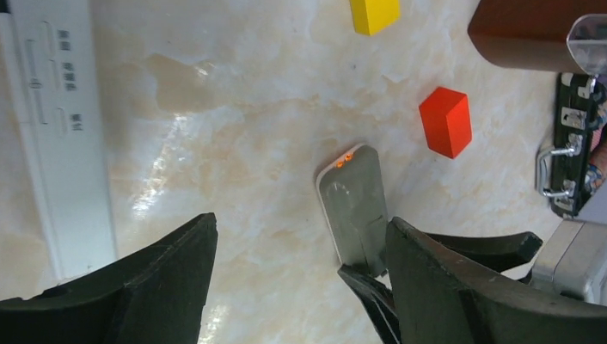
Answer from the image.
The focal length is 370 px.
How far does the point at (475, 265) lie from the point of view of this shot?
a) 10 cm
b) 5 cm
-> a
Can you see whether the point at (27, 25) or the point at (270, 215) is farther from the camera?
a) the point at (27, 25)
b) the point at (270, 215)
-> b
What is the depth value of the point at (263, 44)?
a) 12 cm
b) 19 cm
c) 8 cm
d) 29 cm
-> b
